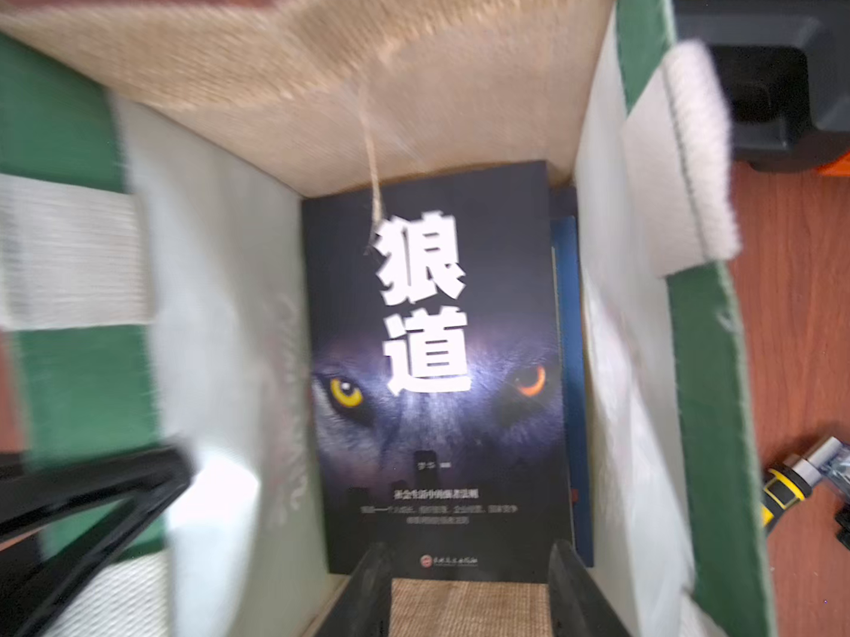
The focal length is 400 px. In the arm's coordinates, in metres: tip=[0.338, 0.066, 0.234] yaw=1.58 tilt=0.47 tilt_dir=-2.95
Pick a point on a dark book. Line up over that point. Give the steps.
Dark book: pixel (433, 370)
Going straight down, the gripper lands at: (502, 441)
Gap right in the picture ≈ -0.039 m
Gap up in the picture ≈ 0.035 m
Picture right, in the arm's axes = (cos(yaw), sin(yaw)) = (cos(1.58), sin(1.58)) = (-0.009, 1.000)
Picture up, in the arm's axes = (-sin(yaw), cos(yaw)) = (-1.000, -0.009)
Move = gap right * picture right + gap up * picture up = -0.039 * (-0.009, 1.000) + 0.035 * (-1.000, -0.009) = (-0.035, -0.039) m
Goal = tip + move = (0.338, 0.066) + (-0.035, -0.039) = (0.303, 0.027) m
Length of the move = sqrt((-0.035)^2 + (-0.039)^2) = 0.052 m
Lined up before moving (within 0.02 m)? 0.052 >= 0.02, so no
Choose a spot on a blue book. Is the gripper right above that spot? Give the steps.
Blue book: pixel (571, 385)
Going straight down, the gripper lands at: (502, 441)
Gap right in the picture ≈ 0.037 m
Gap up in the picture ≈ 0.029 m
Picture right, in the arm's axes = (cos(yaw), sin(yaw)) = (cos(1.58), sin(1.58)) = (-0.009, 1.000)
Picture up, in the arm's axes = (-sin(yaw), cos(yaw)) = (-1.000, -0.009)
Move = gap right * picture right + gap up * picture up = 0.037 * (-0.009, 1.000) + 0.029 * (-1.000, -0.009) = (-0.029, 0.037) m
Goal = tip + move = (0.338, 0.066) + (-0.029, 0.037) = (0.309, 0.103) m
Length of the move = sqrt((-0.029)^2 + 0.037^2) = 0.047 m
Lined up (within 0.02 m)? 0.047 >= 0.02, so no
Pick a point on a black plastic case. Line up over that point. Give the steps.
Black plastic case: pixel (849, 69)
Going straight down, the gripper lands at: (502, 441)
Gap right in the picture ≈ 0.181 m
Gap up in the picture ≈ 0.186 m
Picture right, in the arm's axes = (cos(yaw), sin(yaw)) = (cos(1.58), sin(1.58)) = (-0.009, 1.000)
Picture up, in the arm's axes = (-sin(yaw), cos(yaw)) = (-1.000, -0.009)
Move = gap right * picture right + gap up * picture up = 0.181 * (-0.009, 1.000) + 0.186 * (-1.000, -0.009) = (-0.188, 0.179) m
Goal = tip + move = (0.338, 0.066) + (-0.188, 0.179) = (0.150, 0.245) m
Length of the move = sqrt((-0.188)^2 + 0.179^2) = 0.260 m
Lined up before moving (within 0.02 m)? 0.260 >= 0.02, so no
